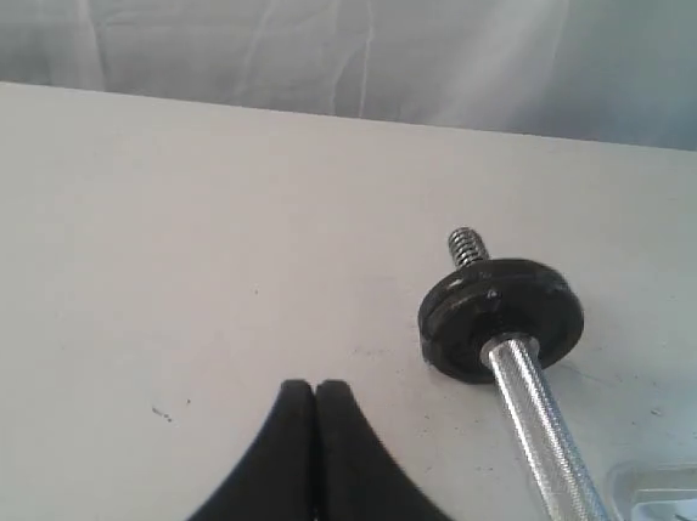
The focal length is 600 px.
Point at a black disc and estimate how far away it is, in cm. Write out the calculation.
Location: (490, 298)
Opposite edges: (421, 338), (575, 297)
Apparent size = √((575 − 421)² + (338 − 297)²) = 159 px
True size ≈ 8.7 cm
Distance = focal length × true size / apparent size = 600 × 8.7 / 159 = 32.8 cm
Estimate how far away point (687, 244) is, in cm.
56.7
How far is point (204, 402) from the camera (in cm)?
34.2
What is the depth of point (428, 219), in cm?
54.3
